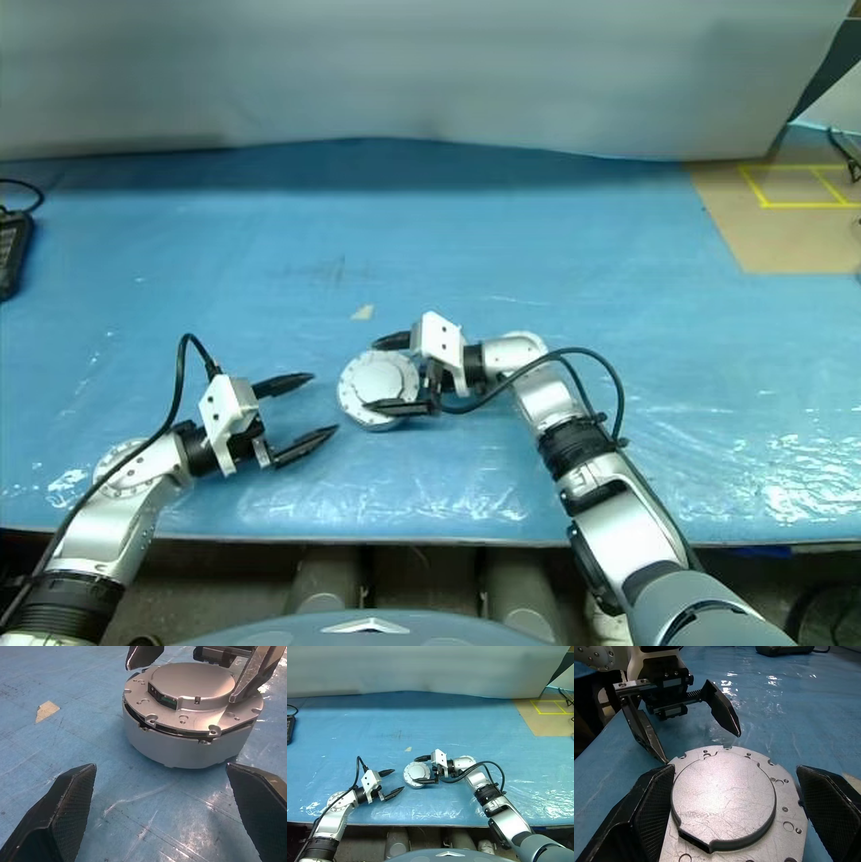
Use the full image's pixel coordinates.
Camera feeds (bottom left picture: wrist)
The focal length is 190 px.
The motor housing at (188, 740) is how far from the camera?
(A) 10.5 cm
(B) 35.6 cm
(C) 19.3 cm
(D) 65.6 cm
A
For the spot at pixel (275, 702) and the spot at pixel (53, 836), whose distance to the camera is larger?
(A) the spot at pixel (275, 702)
(B) the spot at pixel (53, 836)
A
Depth to the spot at pixel (89, 658), please.
(A) 13.5 cm
(B) 28.9 cm
(C) 61.9 cm
(D) 6.3 cm
B
I want to know how far the spot at pixel (139, 835) is from the camera.
(A) 5.2 cm
(B) 42.8 cm
(C) 21.2 cm
(D) 10.6 cm
D
